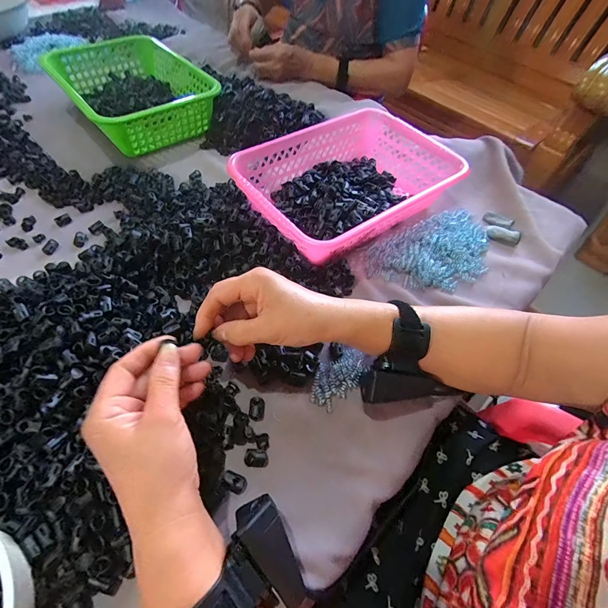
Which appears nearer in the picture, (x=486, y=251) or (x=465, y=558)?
(x=465, y=558)

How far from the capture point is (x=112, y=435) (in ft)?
0.705

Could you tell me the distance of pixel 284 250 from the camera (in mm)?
420

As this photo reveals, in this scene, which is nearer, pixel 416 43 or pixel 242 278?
pixel 242 278

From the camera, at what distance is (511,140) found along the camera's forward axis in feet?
3.610

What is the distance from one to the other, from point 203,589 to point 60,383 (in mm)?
215

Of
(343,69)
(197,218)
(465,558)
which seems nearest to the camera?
(465,558)

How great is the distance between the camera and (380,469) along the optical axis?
302 millimetres

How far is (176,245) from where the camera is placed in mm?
402

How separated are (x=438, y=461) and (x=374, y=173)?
44.5 centimetres

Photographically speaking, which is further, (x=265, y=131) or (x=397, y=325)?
(x=265, y=131)

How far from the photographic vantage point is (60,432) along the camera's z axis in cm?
28.6

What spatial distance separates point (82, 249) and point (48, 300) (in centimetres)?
12.8

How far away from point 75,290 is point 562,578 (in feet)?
1.524

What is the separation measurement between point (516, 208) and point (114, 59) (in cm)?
83.0

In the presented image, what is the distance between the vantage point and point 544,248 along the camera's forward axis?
0.499m

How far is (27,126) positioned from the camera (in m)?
0.597

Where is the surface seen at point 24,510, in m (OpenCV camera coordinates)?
(-0.224, 0.165, 0.260)

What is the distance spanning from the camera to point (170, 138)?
577mm

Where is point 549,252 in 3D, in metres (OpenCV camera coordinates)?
(0.376, -0.078, 0.497)

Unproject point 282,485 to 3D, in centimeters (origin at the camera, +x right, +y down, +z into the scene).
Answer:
(-1.9, 16.5, 29.5)

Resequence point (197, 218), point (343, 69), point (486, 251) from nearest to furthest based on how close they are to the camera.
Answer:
point (197, 218) → point (486, 251) → point (343, 69)

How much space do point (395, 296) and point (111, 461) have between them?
349 mm
